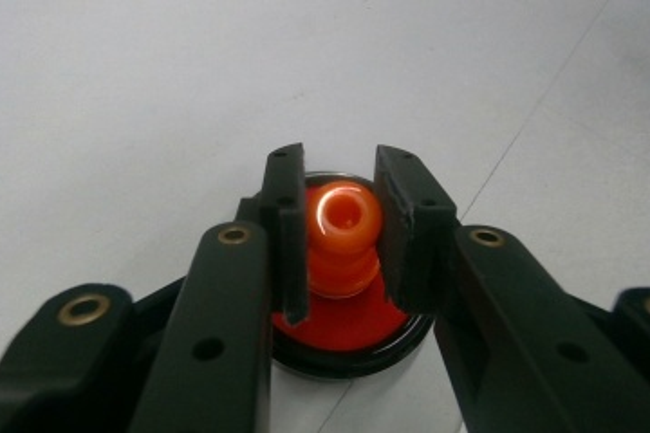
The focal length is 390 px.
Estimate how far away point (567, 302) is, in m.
0.06
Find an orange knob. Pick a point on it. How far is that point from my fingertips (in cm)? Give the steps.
Where the fingertips would meet: pixel (329, 199), depth: about 10.8 cm
Orange knob: pixel (342, 204), depth: about 10.1 cm
Forward = object depth - fingertip depth = 10.1 - 10.8 = -0.7 cm
Right of the fingertips: about 0.3 cm
Down from the fingertips: about 0.2 cm
Total distance = sqrt(forward^2 + right^2 + down^2) = sqrt((-0.7)^2 + 0.3^2 + 0.2^2) = 0.8 cm
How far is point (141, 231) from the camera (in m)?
0.13
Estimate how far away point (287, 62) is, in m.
0.18
